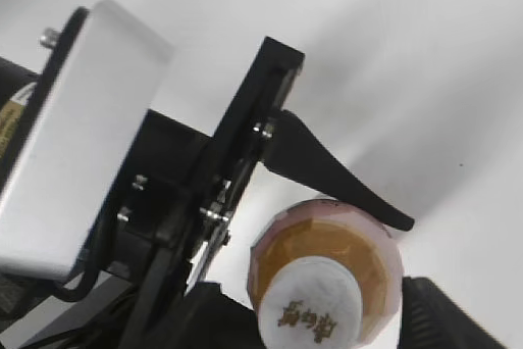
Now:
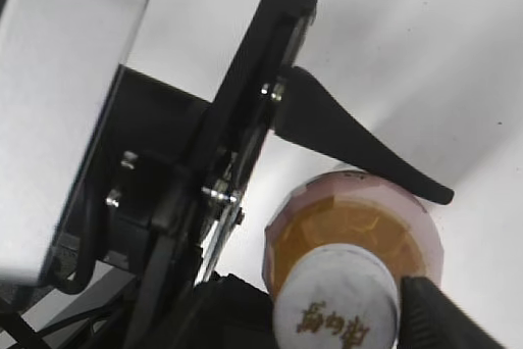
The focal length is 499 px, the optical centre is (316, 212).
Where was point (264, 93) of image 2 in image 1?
[256, 130]
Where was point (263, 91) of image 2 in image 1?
[255, 129]
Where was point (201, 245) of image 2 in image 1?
[191, 261]
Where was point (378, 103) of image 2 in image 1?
[354, 143]
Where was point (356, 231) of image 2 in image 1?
[329, 249]
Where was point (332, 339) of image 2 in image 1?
[307, 331]
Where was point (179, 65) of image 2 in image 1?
[173, 101]
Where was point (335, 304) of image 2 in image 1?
[310, 302]
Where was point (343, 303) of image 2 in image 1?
[316, 302]
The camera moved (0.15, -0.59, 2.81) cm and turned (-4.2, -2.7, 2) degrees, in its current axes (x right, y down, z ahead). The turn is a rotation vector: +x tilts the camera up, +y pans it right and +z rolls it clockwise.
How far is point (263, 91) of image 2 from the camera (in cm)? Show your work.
Match in image 1: (255, 129)
Lens distortion: small
Without the rotation = (255, 129) rotated by (4.2, 2.7, -2) degrees = (274, 93)
Parallax in x = 274 - 263 = 11 px
Pixels from centre = 274 - 316 = -42 px
Depth = (focal length · move right - pixels from centre · move ahead) / parallax = (499 · 0.15 - (-42) · 2.81) / 11 = (74.85 - (-118.02)) / 11 = 192.87 / 11 = 17.5 cm
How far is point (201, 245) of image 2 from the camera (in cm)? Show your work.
Match in image 1: (191, 261)
Lens distortion: small
Without the rotation = (191, 261) rotated by (4.2, 2.7, -2) degrees = (217, 228)
Parallax in y = 228 - 245 = -17 px
Pixels from centre = 228 - 212 = 16 px
Depth = (focal length · move down - pixels from centre · move ahead) / parallax = (499 · (-0.59) - 16 · 2.81) / (-17) = (-294.41 - 44.96) / (-17) = -339.37 / (-17) = 20.0 cm
